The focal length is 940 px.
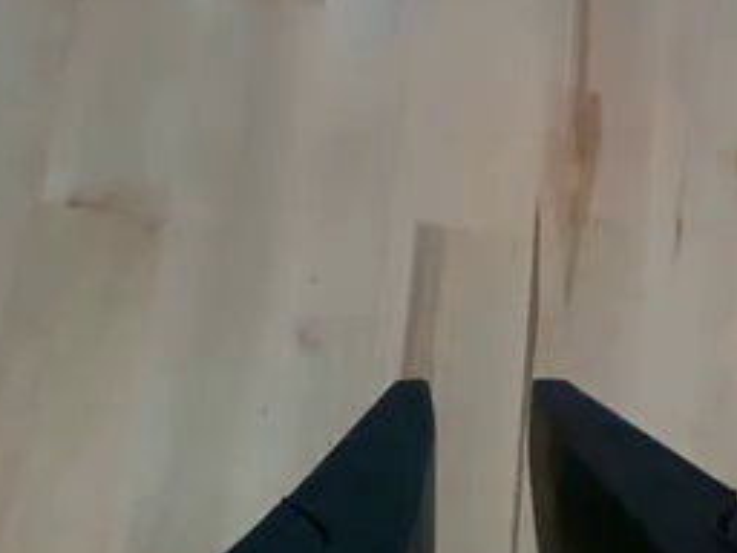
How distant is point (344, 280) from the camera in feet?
1.09

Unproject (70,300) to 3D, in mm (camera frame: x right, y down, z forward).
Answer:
(-99, 8, 318)

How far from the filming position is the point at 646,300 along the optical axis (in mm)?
343

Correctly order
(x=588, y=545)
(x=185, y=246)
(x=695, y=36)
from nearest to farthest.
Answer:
(x=588, y=545), (x=185, y=246), (x=695, y=36)

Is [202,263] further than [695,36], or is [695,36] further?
[695,36]

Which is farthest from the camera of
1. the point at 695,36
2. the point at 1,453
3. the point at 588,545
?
the point at 695,36

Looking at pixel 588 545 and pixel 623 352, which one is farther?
pixel 623 352

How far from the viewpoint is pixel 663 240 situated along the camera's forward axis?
349mm

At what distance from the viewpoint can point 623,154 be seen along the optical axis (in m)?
0.36

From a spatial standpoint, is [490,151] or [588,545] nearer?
[588,545]

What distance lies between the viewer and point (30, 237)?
1.056 ft

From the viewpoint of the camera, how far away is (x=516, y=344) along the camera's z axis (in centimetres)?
33.3

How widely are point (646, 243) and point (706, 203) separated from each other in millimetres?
31

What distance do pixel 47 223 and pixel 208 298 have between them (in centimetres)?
6.0

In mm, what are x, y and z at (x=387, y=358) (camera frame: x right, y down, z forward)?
(7, 28, 326)

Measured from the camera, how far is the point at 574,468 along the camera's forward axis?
8.9 cm

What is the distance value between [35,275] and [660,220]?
0.739 feet

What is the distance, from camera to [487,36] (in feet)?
1.19

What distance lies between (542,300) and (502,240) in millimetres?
26

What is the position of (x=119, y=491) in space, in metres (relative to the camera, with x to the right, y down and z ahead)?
(-0.080, 0.069, 0.306)

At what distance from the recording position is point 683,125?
0.36 m

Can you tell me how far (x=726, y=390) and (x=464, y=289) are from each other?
104 millimetres

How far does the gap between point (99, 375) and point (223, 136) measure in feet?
0.31
